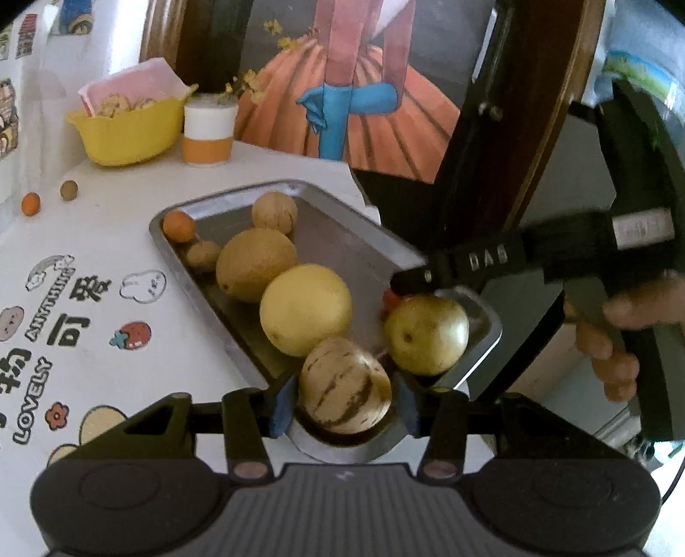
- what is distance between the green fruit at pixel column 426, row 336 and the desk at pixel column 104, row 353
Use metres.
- 0.206 m
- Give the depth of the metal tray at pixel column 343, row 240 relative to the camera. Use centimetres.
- 32.5 cm
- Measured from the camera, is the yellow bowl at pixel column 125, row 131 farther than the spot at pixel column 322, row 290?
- yes
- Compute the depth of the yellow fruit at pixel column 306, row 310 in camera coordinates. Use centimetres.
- 17.7 cm
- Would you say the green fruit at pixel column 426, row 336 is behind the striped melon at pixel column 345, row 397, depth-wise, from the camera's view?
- yes
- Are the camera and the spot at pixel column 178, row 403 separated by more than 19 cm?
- no
